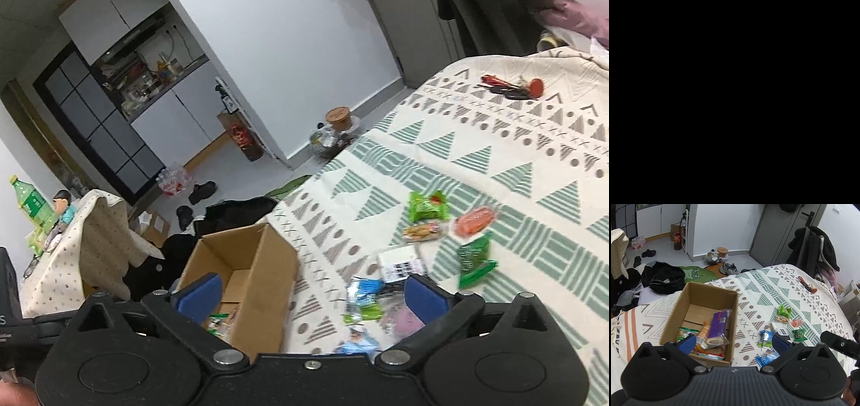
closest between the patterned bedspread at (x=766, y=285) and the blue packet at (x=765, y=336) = the blue packet
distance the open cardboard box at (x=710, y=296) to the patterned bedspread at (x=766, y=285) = 30.0 cm
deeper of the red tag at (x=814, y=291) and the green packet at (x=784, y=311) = the red tag
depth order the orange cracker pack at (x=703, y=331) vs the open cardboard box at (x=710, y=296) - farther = the open cardboard box
